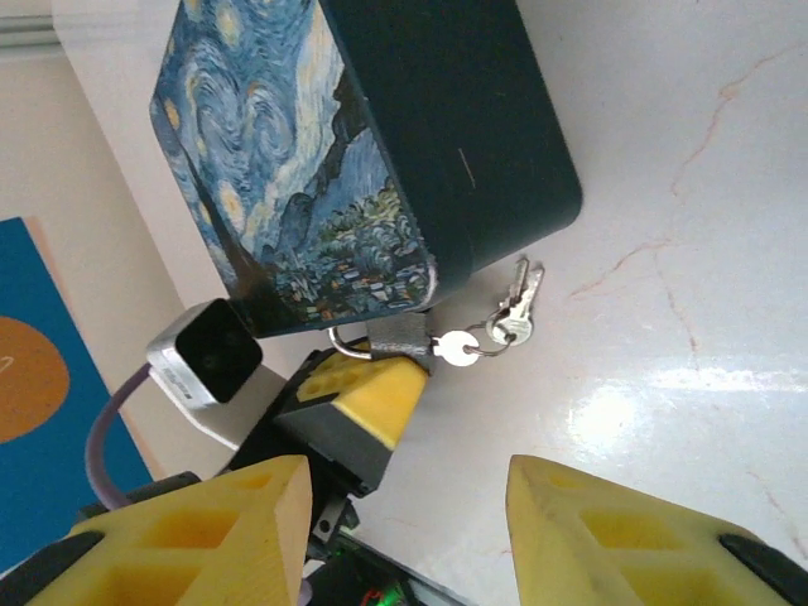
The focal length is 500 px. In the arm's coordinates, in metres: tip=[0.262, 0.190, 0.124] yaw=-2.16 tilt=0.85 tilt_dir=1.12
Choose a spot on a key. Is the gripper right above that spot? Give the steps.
Key: at (518, 306)
Where the gripper would land: (671, 283)
Gap right in the picture ≈ -0.055 m
Gap up in the picture ≈ -0.036 m
Picture right, in the arm's axes = (cos(yaw), sin(yaw)) = (cos(-2.16), sin(-2.16)) = (-0.556, -0.831)
Picture up, in the arm's axes = (-sin(yaw), cos(yaw)) = (0.831, -0.556)
Move = gap right * picture right + gap up * picture up = -0.055 * (-0.556, -0.831) + (-0.036) * (0.831, -0.556) = (0.001, 0.066) m
Goal = tip + move = (0.262, 0.190) + (0.001, 0.066) = (0.263, 0.256) m
Length of the move = sqrt(0.001^2 + 0.066^2) = 0.066 m
Lined up (within 0.02 m)? 0.066 >= 0.02, so no
